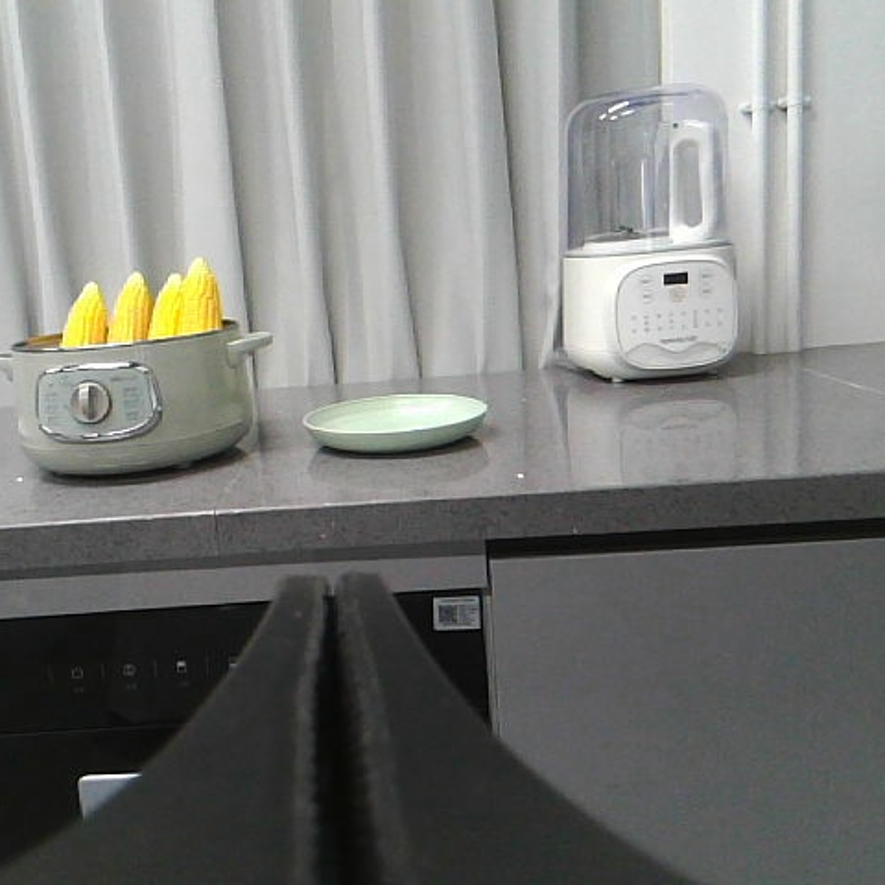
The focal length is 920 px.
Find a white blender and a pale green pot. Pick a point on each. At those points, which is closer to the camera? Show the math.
White blender: pixel (648, 242), depth ≈ 117.5 cm
Pale green pot: pixel (128, 404), depth ≈ 86.6 cm
Comparison: 86.6 < 117.5
Closer to the camera: pale green pot
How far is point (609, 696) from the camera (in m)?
0.799
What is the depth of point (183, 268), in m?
1.379
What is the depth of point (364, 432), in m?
0.905
